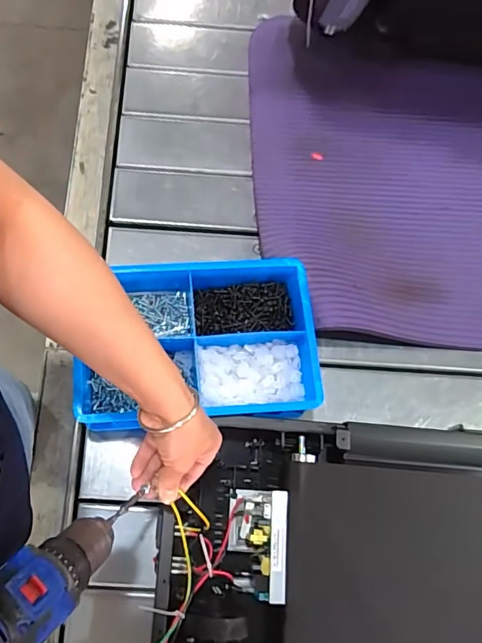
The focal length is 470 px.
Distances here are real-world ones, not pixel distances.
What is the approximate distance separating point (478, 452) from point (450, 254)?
0.31m

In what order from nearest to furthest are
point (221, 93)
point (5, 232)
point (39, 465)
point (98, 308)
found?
point (5, 232)
point (98, 308)
point (39, 465)
point (221, 93)

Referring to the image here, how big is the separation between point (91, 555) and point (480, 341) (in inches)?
24.04

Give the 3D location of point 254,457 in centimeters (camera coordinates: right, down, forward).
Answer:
(1.4, 17.8, 60.7)

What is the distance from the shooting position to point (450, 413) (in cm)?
68.8

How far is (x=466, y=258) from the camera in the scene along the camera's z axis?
2.501 feet

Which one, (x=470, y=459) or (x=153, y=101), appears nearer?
(x=470, y=459)

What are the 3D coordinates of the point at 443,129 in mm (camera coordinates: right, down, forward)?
(313, -299, 823)

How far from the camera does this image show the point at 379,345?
70.5cm

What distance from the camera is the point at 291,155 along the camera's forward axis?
78.5 cm

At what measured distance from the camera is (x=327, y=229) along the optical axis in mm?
739

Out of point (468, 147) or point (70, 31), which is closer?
point (468, 147)

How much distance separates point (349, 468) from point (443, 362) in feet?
0.79

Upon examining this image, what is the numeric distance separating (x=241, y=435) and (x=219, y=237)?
304mm

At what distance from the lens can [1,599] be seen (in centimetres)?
26.4

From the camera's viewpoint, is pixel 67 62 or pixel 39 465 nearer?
pixel 39 465

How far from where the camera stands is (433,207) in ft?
2.57

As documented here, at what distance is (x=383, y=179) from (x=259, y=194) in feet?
0.63

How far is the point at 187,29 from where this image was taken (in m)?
0.85

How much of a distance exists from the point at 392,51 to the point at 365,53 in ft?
0.14

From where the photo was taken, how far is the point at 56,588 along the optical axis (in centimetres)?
29.2

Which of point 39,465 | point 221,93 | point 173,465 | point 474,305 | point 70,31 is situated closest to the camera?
point 173,465

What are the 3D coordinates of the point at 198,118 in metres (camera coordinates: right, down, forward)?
(-0.075, -0.327, 0.793)
